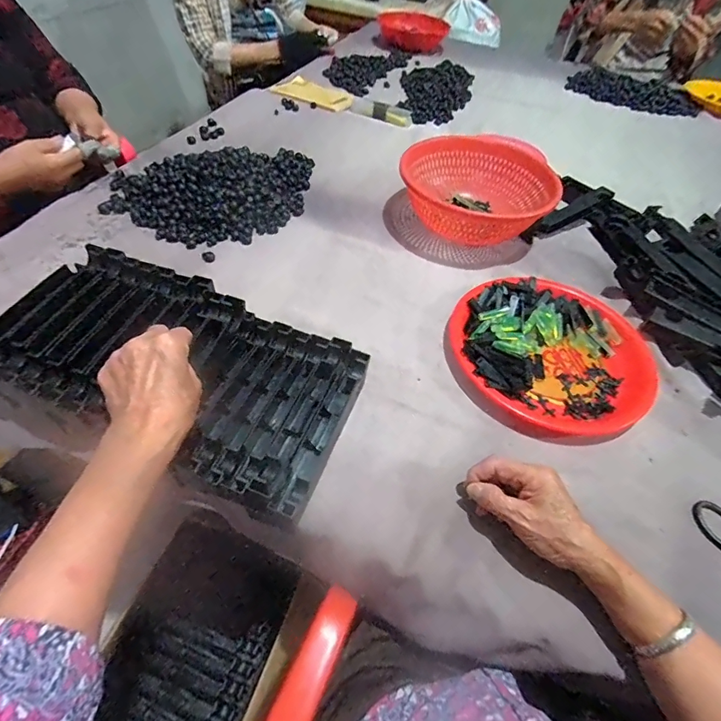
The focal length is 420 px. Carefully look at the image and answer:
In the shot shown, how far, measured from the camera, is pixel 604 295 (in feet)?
2.182

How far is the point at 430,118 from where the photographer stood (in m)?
1.096

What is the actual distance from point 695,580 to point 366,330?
441 mm

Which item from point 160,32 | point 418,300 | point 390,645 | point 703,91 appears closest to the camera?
point 390,645

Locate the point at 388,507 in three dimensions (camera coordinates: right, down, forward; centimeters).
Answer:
(2.8, 15.1, 42.9)

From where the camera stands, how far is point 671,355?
59.2 centimetres

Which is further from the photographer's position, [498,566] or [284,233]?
[284,233]

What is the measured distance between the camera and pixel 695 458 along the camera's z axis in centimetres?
49.1

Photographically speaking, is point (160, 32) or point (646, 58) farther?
point (160, 32)

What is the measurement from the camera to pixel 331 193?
778 millimetres

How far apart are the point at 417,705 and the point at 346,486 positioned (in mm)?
199

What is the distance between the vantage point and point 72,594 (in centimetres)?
24.2

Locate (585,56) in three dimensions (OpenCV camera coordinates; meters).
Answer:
(0.804, -1.087, 1.493)

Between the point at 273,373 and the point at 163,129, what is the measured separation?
1.761 meters

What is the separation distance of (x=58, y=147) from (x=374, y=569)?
2.755ft

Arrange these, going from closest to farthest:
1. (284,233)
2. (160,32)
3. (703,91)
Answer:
(284,233)
(703,91)
(160,32)

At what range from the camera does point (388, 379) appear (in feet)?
1.748

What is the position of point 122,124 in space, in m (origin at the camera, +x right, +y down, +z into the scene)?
(-0.941, -0.930, 1.652)

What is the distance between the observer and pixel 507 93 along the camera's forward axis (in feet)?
4.150

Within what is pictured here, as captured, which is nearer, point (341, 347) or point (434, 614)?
point (434, 614)

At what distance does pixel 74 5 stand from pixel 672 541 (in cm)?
214.0

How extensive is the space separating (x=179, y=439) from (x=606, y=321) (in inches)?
22.61

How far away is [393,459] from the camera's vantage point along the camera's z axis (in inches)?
18.40
